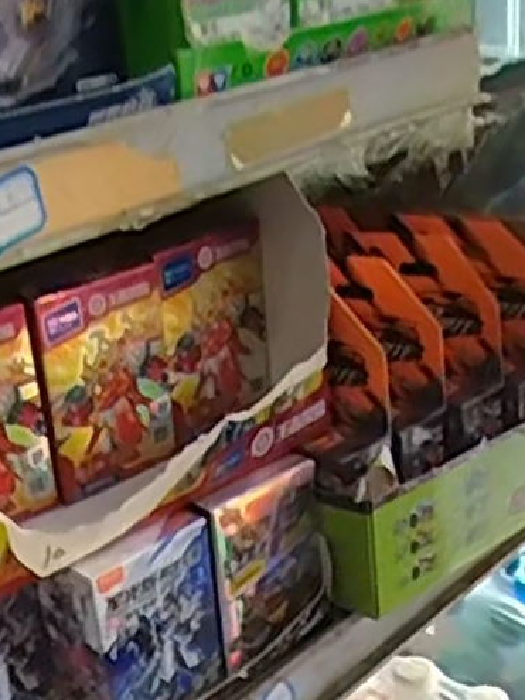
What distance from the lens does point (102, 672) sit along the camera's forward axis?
477 mm

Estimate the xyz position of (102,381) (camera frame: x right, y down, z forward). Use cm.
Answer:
(-7.8, 1.5, 50.3)

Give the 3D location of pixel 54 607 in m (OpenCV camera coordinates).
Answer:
(-0.101, 0.125, 0.485)

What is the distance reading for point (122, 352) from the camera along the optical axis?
50.8 cm

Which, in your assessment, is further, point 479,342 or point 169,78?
point 479,342

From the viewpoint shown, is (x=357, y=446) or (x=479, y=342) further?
(x=479, y=342)

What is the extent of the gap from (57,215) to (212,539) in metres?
0.175

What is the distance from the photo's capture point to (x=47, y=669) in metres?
0.508

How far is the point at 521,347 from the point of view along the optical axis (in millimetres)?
648

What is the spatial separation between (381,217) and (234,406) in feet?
0.570

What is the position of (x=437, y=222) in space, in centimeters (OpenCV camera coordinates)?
(10.3, -7.3, 65.0)

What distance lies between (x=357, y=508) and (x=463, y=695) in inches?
11.90

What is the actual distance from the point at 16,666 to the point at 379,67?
361mm

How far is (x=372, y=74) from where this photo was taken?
57.1 centimetres

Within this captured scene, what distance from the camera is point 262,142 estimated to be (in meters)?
0.514

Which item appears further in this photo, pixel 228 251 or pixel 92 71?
pixel 228 251

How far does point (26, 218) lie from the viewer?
41.5 centimetres

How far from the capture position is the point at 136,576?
1.535 feet

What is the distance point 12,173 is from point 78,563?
0.170m

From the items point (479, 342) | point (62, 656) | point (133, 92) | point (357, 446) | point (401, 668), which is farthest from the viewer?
point (401, 668)

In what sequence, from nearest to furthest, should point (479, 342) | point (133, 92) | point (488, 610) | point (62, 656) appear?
point (133, 92) < point (62, 656) < point (479, 342) < point (488, 610)

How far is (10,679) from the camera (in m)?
0.489

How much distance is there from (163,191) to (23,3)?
9.4 cm
